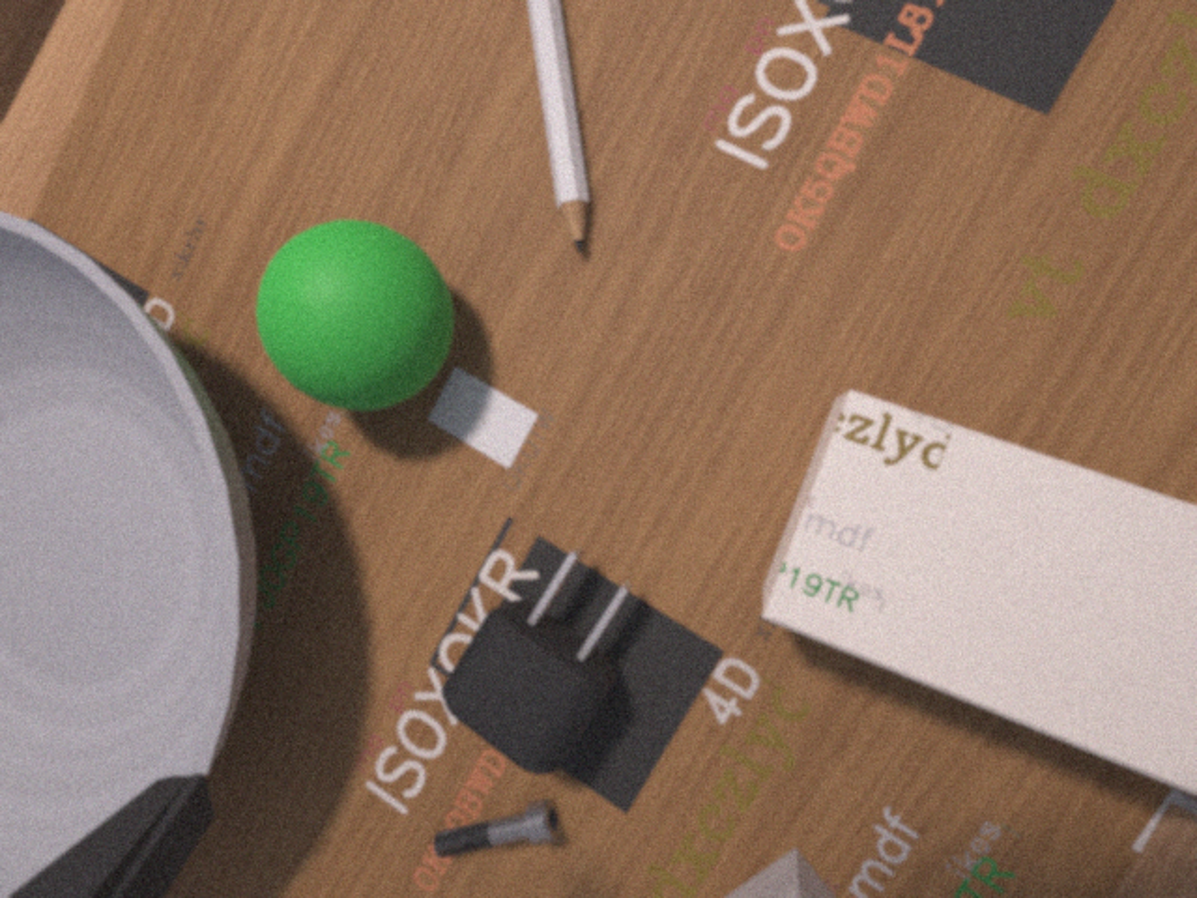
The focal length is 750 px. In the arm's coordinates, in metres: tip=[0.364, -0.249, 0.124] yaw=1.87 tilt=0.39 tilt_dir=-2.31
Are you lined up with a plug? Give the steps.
Plug: pixel (532, 680)
Where the gripper would land: (742, 610)
Offset right in the picture ~ -0.041 m
Offset up in the picture ~ -0.010 m
Picture right, in the arm's axes = (cos(yaw), sin(yaw)) = (cos(1.87), sin(1.87)) = (-0.295, 0.956)
Picture up, in the arm's axes = (-sin(yaw), cos(yaw)) = (-0.956, -0.295)
Move = offset right * picture right + offset up * picture up = -0.041 * (-0.295, 0.956) + (-0.010) * (-0.956, -0.295) = (0.022, -0.036) m
Goal = tip + move = (0.364, -0.249) + (0.022, -0.036) = (0.386, -0.285) m
Distance to move = sqrt(0.022**2 + (-0.036)**2) = 0.042 m
Lined up (within 0.02 m)? 0.042 >= 0.02, so no
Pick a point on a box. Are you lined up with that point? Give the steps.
Box: pixel (999, 582)
Where the gripper would land: (742, 610)
Offset right in the picture ~ 0.042 m
Offset up in the picture ~ 0.013 m
Picture right, in the arm's axes = (cos(yaw), sin(yaw)) = (cos(1.87), sin(1.87)) = (-0.295, 0.956)
Picture up, in the arm's axes = (-sin(yaw), cos(yaw)) = (-0.956, -0.295)
Move = offset right * picture right + offset up * picture up = 0.042 * (-0.295, 0.956) + 0.013 * (-0.956, -0.295) = (-0.025, 0.036) m
Goal = tip + move = (0.364, -0.249) + (-0.025, 0.036) = (0.339, -0.213) m
Distance to move = sqrt((-0.025)**2 + 0.036**2) = 0.044 m
Lined up (within 0.02 m)? 0.044 >= 0.02, so no
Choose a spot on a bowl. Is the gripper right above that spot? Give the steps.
Bowl: pixel (107, 554)
Where the gripper would land: (742, 610)
Offset right in the picture ~ -0.162 m
Offset up in the picture ~ 0.008 m
Picture right, in the arm's axes = (cos(yaw), sin(yaw)) = (cos(1.87), sin(1.87)) = (-0.295, 0.956)
Picture up, in the arm's axes = (-sin(yaw), cos(yaw)) = (-0.956, -0.295)
Move = offset right * picture right + offset up * picture up = -0.162 * (-0.295, 0.956) + 0.008 * (-0.956, -0.295) = (0.040, -0.157) m
Goal = tip + move = (0.364, -0.249) + (0.040, -0.157) = (0.404, -0.406) m
Distance to move = sqrt(0.040**2 + (-0.157)**2) = 0.162 m
Lined up (within 0.02 m)? 0.162 >= 0.02, so no
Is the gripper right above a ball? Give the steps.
Ball: pixel (354, 315)
Where the gripper would land: (742, 610)
Offset right in the picture ~ -0.070 m
Offset up in the picture ~ 0.060 m
Picture right, in the arm's axes = (cos(yaw), sin(yaw)) = (cos(1.87), sin(1.87)) = (-0.295, 0.956)
Picture up, in the arm's axes = (-sin(yaw), cos(yaw)) = (-0.956, -0.295)
Move = offset right * picture right + offset up * picture up = -0.070 * (-0.295, 0.956) + 0.060 * (-0.956, -0.295) = (-0.037, -0.085) m
Goal = tip + move = (0.364, -0.249) + (-0.037, -0.085) = (0.327, -0.334) m
Distance to move = sqrt((-0.037)**2 + (-0.085)**2) = 0.093 m
Lined up (within 0.02 m)? 0.093 >= 0.02, so no
